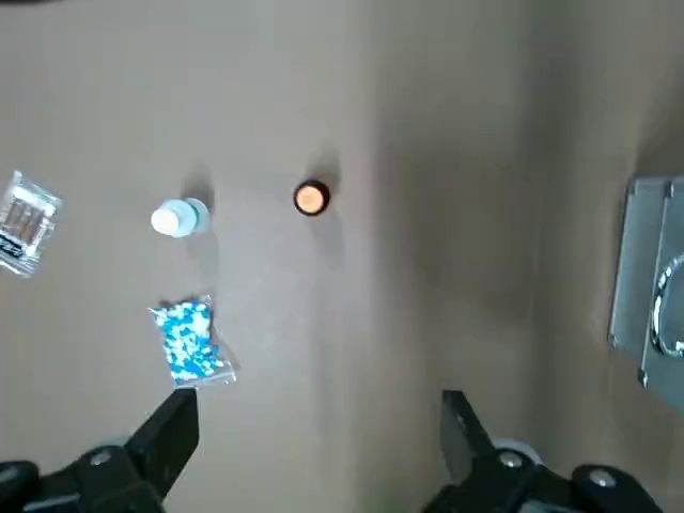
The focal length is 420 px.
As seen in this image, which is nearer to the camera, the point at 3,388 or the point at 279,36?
the point at 279,36

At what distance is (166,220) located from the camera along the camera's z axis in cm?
47.8

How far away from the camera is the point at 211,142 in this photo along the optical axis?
554 millimetres

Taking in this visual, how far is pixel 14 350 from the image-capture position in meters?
0.600

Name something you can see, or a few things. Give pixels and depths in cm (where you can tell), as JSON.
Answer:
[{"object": "small white bottle", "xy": [180, 217], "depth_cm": 49.1}, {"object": "brown bottle", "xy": [311, 197], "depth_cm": 47.9}, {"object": "blue-speckled packet", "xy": [188, 339], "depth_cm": 59.5}, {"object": "clear sachet", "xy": [25, 223]}]

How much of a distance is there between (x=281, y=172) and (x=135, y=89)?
0.218 meters

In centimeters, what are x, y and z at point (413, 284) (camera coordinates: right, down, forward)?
(9.9, 3.2, 59.7)

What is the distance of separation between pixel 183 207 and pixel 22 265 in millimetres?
278

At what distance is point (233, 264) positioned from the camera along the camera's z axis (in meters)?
0.586

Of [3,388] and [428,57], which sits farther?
[3,388]

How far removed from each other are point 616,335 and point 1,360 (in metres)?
0.899

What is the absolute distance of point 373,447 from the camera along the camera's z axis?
2.109 feet

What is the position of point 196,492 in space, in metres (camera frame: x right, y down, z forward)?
(-0.233, 0.363, 0.650)

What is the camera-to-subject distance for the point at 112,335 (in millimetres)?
600

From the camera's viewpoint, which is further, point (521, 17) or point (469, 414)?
point (521, 17)

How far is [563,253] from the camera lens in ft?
1.948

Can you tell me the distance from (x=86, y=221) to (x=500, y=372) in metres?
0.637

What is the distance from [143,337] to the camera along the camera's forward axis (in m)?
0.602
